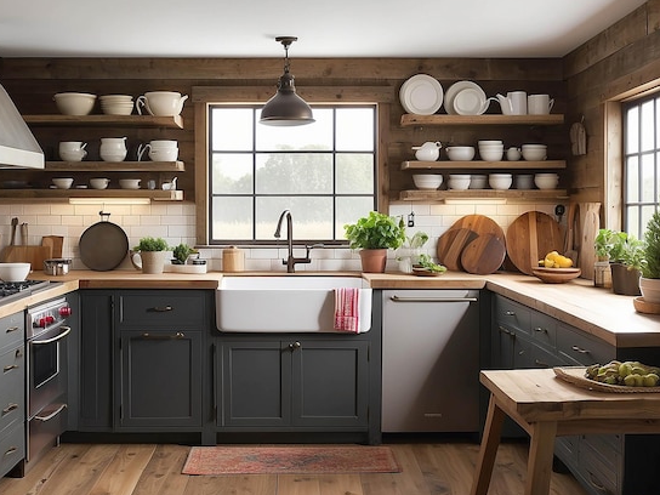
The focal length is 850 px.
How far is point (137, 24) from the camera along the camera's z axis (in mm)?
4876

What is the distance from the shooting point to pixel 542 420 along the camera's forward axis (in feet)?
8.95

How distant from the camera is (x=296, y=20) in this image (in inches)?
188

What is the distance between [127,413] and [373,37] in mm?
2713

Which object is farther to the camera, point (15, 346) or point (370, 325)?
point (370, 325)

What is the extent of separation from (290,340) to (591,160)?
7.22ft

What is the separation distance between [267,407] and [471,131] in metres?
2.35

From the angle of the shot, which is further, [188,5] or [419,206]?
[419,206]

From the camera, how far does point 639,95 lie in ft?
15.7

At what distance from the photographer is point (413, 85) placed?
5.78m

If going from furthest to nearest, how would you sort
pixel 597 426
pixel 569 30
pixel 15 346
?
pixel 569 30 → pixel 15 346 → pixel 597 426

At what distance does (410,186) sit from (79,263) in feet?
7.70

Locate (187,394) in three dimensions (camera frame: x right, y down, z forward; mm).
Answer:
(-851, 880, 5086)

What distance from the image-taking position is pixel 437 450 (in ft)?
16.4

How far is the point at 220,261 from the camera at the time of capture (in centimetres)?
590

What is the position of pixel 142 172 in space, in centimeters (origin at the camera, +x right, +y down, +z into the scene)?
(-130, -52, 590)

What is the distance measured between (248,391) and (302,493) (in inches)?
38.4

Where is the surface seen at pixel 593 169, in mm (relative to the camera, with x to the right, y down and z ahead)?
(1645, -488, 5327)

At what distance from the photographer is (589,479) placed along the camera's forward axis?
3646 millimetres

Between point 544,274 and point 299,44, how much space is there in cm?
209

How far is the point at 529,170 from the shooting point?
5873 millimetres

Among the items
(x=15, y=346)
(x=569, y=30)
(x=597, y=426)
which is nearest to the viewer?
(x=597, y=426)

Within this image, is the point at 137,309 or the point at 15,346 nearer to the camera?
the point at 15,346
